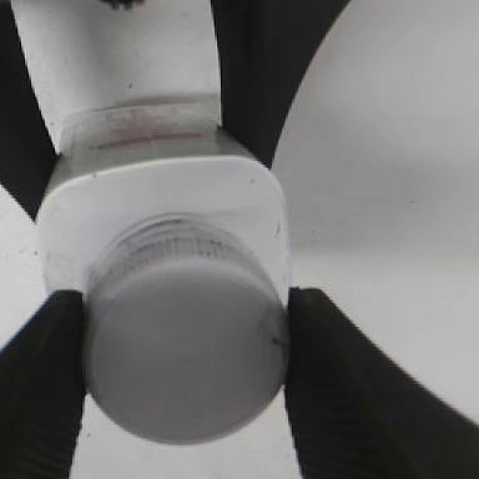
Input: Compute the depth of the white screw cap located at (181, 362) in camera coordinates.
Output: Somewhere near 0.114 meters.
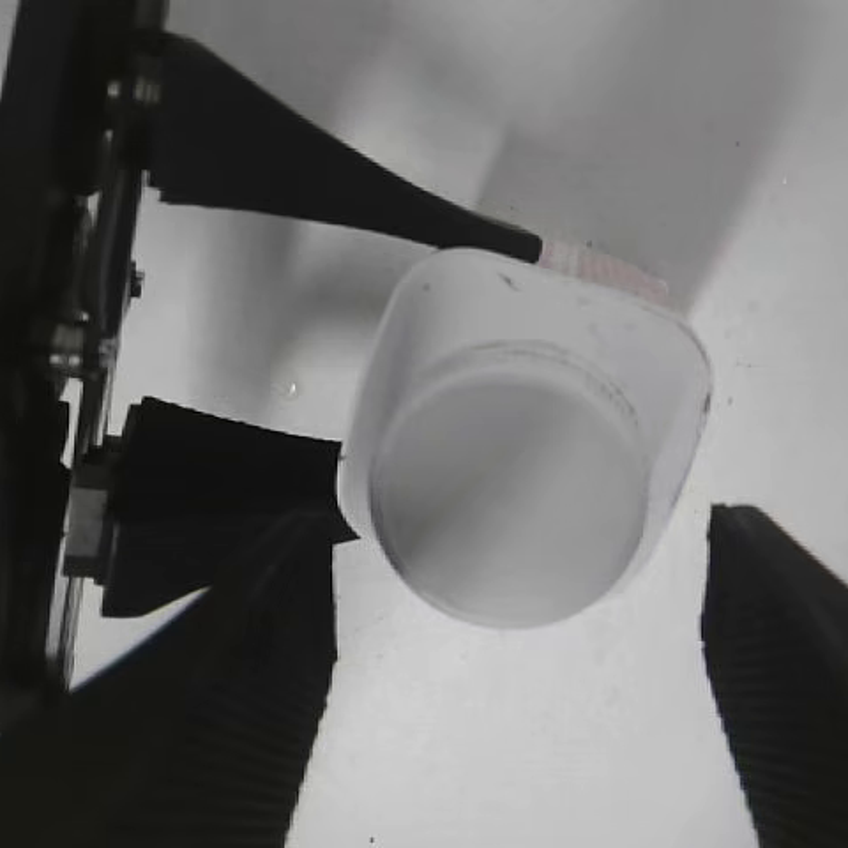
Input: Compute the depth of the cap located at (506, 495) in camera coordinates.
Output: Somewhere near 0.119 meters.
